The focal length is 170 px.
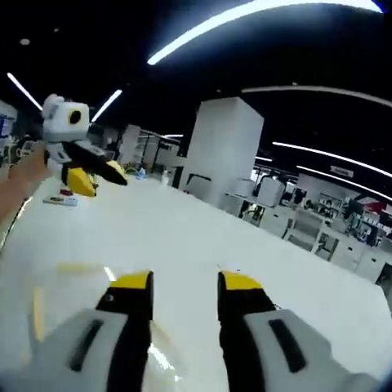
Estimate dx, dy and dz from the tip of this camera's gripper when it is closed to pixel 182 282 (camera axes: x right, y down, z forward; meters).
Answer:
(-0.031, 0.141, 0.232)

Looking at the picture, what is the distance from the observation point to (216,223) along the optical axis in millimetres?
918

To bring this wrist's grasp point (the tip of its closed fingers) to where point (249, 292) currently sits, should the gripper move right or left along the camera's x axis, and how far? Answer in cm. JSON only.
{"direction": "right", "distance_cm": 2.9}

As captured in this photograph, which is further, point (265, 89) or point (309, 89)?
point (265, 89)

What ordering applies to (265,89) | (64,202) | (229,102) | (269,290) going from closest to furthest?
1. (269,290)
2. (64,202)
3. (265,89)
4. (229,102)

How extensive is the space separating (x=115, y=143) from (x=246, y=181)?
453.9 cm

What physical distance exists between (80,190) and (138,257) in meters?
0.28

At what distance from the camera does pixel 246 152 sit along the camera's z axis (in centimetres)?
331.6

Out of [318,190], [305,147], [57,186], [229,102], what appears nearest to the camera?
[57,186]

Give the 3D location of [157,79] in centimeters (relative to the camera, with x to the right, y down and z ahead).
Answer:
(-75.6, -247.0, 296.9)

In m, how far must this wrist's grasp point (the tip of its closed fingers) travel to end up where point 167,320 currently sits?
0.20

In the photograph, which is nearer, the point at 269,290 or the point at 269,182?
the point at 269,290

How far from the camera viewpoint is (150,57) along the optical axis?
82.07 inches

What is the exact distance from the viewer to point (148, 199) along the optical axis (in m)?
1.05

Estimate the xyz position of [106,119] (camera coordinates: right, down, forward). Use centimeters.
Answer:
(-296.6, -258.2, 476.6)

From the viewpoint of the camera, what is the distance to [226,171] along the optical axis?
304.0cm

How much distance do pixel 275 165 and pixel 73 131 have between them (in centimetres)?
589.8

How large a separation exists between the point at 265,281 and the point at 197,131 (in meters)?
3.51

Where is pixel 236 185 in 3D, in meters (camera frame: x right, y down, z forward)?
(0.700, -0.173, 2.858)

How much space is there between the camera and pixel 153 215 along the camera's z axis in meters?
0.76

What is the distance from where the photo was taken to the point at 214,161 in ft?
10.09

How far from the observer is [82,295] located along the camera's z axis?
216mm

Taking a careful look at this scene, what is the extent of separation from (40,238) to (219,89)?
353.9 centimetres

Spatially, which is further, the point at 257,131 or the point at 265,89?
the point at 257,131

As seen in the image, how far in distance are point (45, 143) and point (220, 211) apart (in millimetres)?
1141

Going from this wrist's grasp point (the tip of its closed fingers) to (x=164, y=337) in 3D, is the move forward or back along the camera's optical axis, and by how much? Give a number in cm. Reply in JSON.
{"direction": "forward", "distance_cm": 7.0}

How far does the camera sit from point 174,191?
61.50 inches
